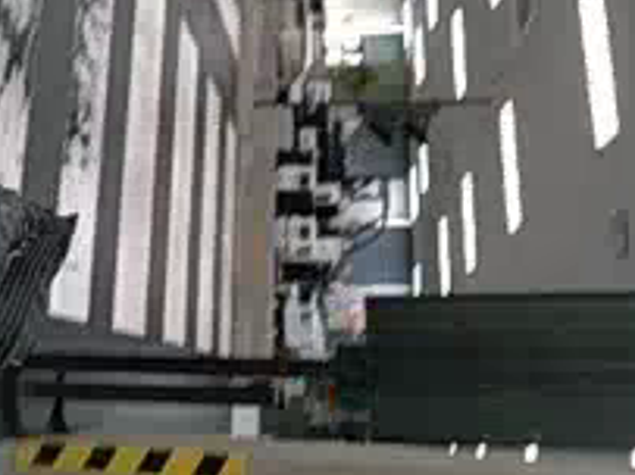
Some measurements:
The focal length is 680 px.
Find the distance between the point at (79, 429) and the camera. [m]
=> ~2.76 m
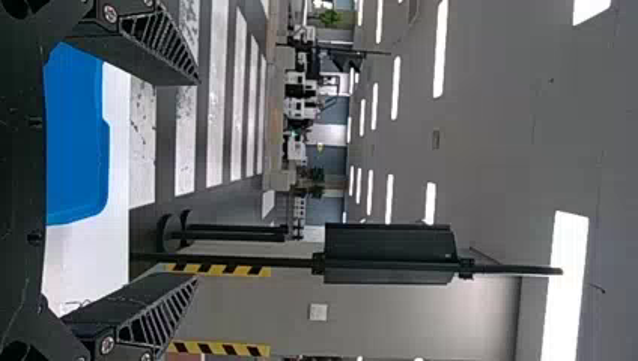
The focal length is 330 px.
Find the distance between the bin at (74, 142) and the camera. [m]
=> ~0.40 m
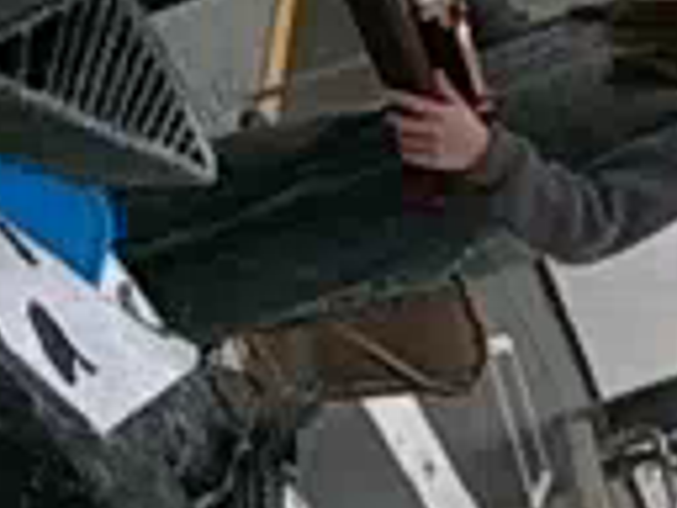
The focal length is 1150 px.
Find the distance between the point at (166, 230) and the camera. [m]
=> ~1.69 m
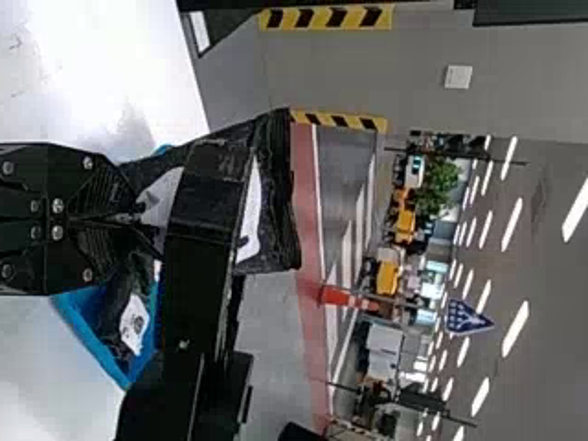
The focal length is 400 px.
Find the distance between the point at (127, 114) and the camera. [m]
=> ~0.51 m
